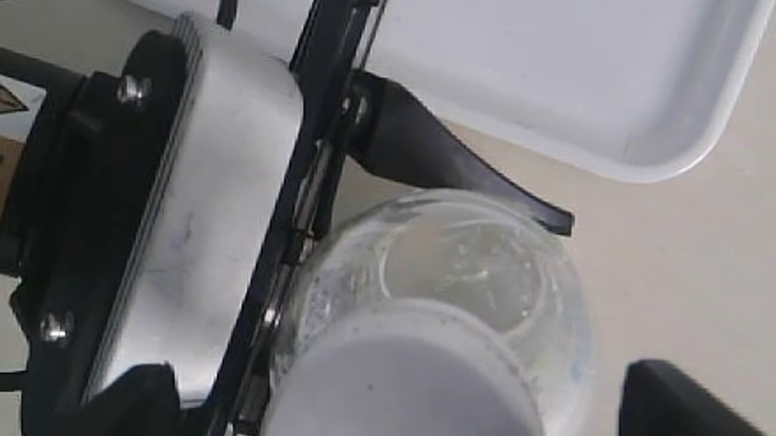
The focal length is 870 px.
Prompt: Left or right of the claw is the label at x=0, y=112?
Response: Left

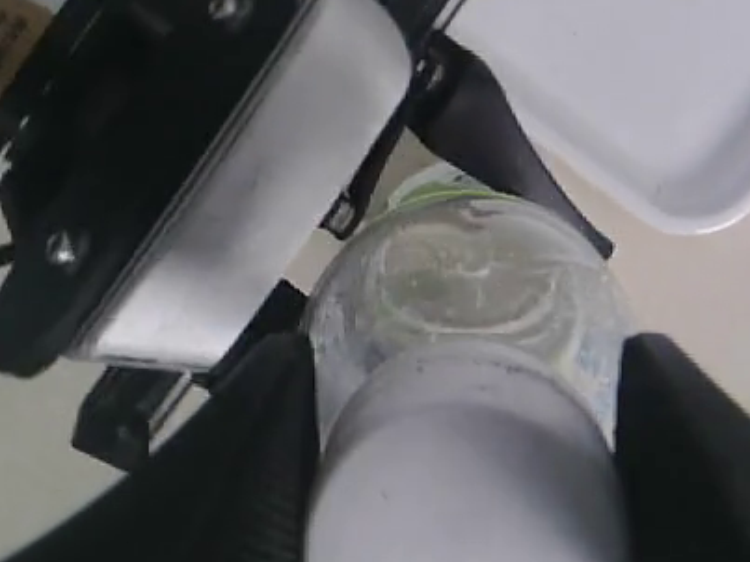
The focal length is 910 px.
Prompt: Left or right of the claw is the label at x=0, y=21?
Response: Left

